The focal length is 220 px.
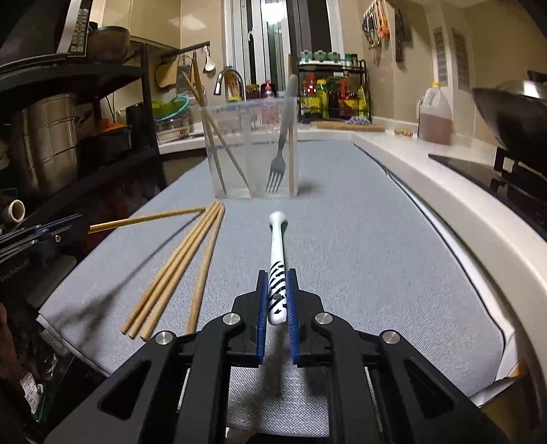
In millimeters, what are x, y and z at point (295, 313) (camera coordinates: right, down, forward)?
(9, 36, 81)

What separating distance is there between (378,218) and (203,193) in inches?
11.66

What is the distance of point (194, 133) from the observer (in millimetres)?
1294

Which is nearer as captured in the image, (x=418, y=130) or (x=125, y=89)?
(x=418, y=130)

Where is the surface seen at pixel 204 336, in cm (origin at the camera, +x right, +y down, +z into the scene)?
(-2.4, 3.9, 6.5)

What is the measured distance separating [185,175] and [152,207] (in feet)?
0.67

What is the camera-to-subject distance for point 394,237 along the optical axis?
0.22 m

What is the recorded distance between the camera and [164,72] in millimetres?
1108

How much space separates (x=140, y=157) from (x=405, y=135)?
3.481 feet

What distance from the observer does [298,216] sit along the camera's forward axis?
283 mm

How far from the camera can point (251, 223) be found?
10.85 inches

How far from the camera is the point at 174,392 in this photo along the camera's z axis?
47 mm

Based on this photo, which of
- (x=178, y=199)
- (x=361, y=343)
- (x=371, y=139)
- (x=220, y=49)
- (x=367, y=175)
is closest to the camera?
(x=361, y=343)

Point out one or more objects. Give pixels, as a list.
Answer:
- white spoon (278, 240)

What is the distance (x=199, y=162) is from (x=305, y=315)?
88.5 cm

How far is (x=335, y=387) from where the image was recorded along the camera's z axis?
0.04 m

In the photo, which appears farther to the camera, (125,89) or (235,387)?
(125,89)

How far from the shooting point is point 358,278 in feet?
0.58
